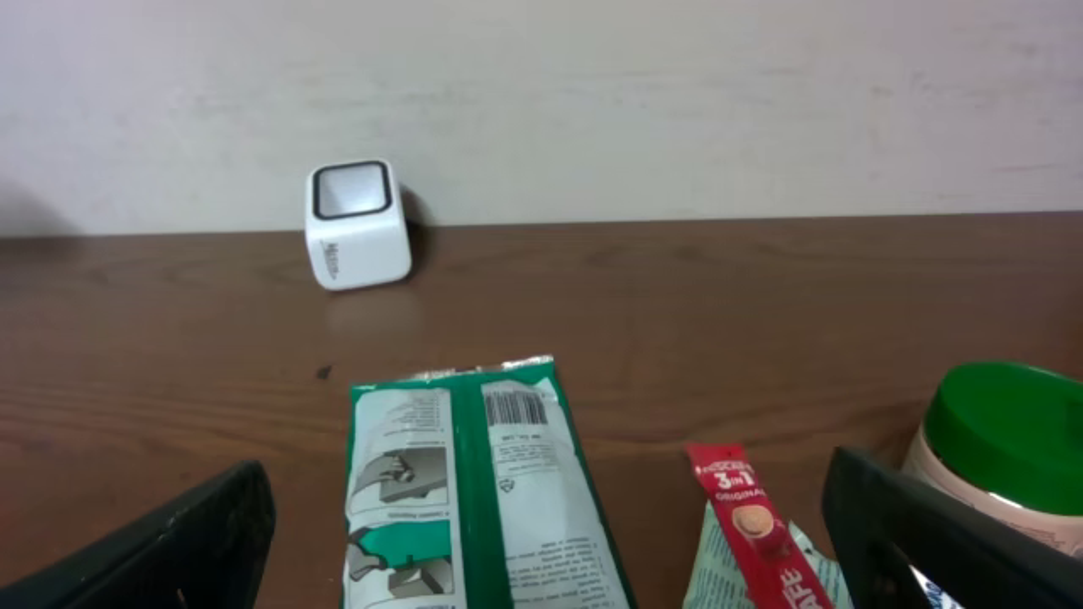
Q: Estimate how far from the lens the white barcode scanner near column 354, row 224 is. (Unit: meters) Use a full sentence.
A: The white barcode scanner near column 354, row 224 sits 0.486 m from the camera.
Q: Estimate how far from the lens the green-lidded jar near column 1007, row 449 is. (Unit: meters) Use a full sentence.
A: The green-lidded jar near column 1007, row 449 sits 0.206 m from the camera.
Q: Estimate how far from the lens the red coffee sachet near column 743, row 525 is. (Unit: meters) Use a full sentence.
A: The red coffee sachet near column 743, row 525 sits 0.240 m from the camera.
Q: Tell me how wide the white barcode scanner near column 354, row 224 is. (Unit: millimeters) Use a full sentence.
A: The span of the white barcode scanner near column 354, row 224 from edge to edge is 86 mm.
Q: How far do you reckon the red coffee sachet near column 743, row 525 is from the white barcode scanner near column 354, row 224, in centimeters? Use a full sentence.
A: A straight line from the red coffee sachet near column 743, row 525 to the white barcode scanner near column 354, row 224 would be 39.0 cm long.
